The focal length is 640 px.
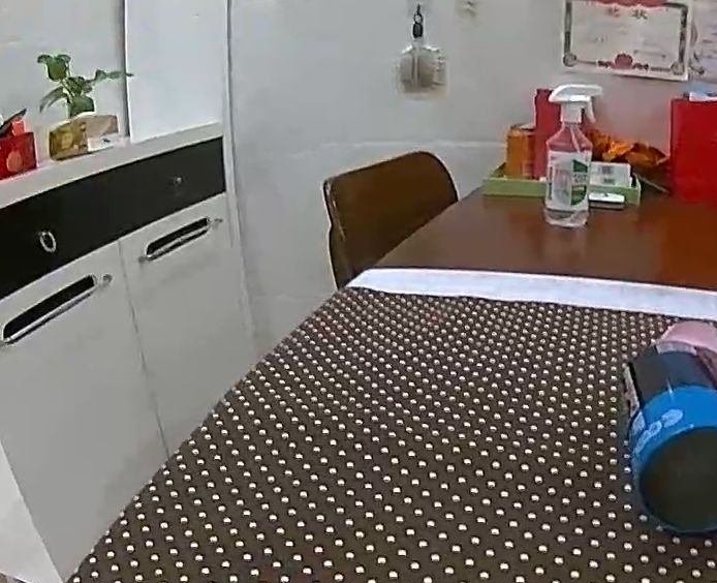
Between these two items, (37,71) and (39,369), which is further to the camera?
(37,71)

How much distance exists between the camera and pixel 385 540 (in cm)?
31.0

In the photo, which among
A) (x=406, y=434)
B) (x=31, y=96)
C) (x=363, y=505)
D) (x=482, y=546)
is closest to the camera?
(x=482, y=546)

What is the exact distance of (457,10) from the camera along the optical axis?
1.368 metres

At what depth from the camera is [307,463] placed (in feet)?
1.255

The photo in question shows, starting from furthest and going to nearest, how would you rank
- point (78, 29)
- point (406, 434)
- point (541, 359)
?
point (78, 29) > point (541, 359) > point (406, 434)

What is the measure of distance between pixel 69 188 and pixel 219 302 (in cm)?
60.0

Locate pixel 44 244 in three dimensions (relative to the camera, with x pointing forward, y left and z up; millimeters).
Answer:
(1106, 601, 114)

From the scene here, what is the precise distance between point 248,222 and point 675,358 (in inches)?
59.38

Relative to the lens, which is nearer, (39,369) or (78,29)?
(39,369)

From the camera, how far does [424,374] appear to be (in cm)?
48.2

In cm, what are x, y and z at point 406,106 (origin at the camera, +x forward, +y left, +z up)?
(148.3, -9.6, 44.2)

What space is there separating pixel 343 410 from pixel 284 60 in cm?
132.2

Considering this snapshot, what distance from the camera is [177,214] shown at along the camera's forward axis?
1495 mm

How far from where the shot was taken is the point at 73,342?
1188 millimetres

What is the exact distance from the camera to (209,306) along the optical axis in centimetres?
162.9

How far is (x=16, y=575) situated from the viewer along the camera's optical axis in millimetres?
1179

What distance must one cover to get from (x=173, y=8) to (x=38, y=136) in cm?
55.8

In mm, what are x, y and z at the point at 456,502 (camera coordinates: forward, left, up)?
(331, -52, -115)

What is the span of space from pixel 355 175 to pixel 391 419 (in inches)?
25.75

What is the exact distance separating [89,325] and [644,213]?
107.1 cm

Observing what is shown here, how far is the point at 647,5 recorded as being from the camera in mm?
1206
